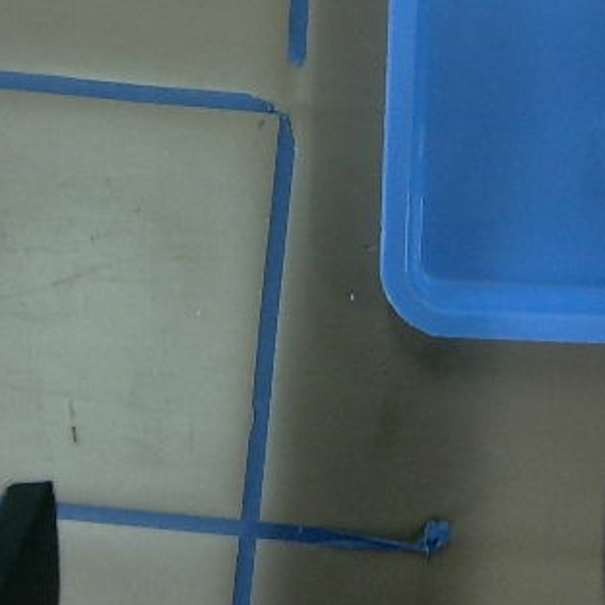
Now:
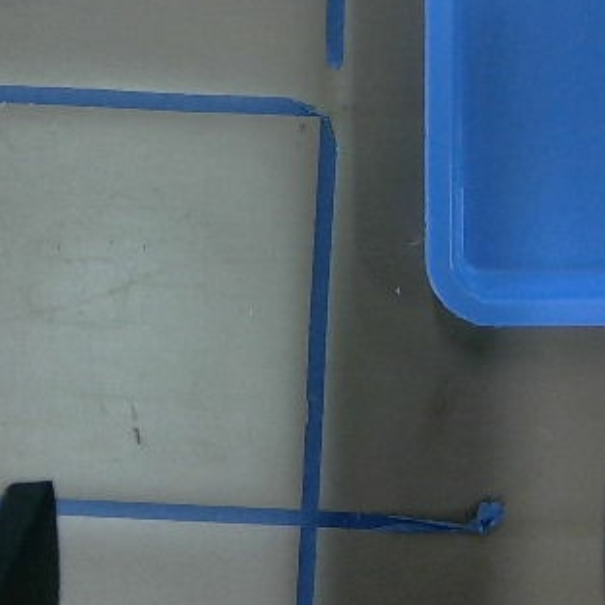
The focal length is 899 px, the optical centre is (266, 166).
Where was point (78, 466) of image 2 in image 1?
[10, 462]
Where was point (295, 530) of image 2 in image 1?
[234, 540]
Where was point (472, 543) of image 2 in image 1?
[418, 564]
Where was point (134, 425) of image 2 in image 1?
[72, 425]
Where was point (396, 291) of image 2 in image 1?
[349, 297]
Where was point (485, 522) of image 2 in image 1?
[432, 542]
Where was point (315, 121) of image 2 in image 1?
[273, 118]
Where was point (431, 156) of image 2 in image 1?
[388, 156]
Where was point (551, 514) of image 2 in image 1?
[501, 538]
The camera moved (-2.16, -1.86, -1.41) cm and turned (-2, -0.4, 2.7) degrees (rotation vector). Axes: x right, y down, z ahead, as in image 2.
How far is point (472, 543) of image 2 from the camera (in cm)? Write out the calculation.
Match in image 1: (418, 564)
Lens distortion: small
Without the rotation = (418, 564) rotated by (2, 0.4, -2.7) degrees = (440, 520)
Parallax in x = 440 - 472 = -32 px
Pixels from centre = 440 - 266 = 174 px
Depth = (focal length * move right - pixels from centre * move ahead) / parallax = (899 * (-2.16) - 174 * (-1.41)) / (-32) = (-1941.84 - (-245.34)) / (-32) = -1696.5 / (-32) = 53.0 cm
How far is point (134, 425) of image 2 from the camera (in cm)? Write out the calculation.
Match in image 1: (72, 425)
Lens distortion: small
Without the rotation = (72, 425) rotated by (2, 0.4, -2.7) degrees = (92, 400)
Parallax in x = 92 - 134 = -42 px
Pixels from centre = 92 - 266 = -174 px
Depth = (focal length * move right - pixels from centre * move ahead) / parallax = (899 * (-2.16) - (-174) * (-1.41)) / (-42) = (-1941.84 - 245.34) / (-42) = -2187.18 / (-42) = 52.1 cm
